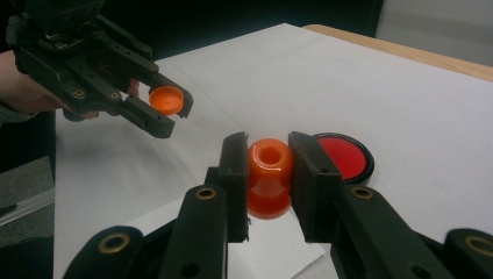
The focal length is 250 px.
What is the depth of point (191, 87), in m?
0.387
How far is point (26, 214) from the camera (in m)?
1.071
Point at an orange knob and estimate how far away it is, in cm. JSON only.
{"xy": [269, 154], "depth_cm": 9.6}
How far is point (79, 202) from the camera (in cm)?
23.2
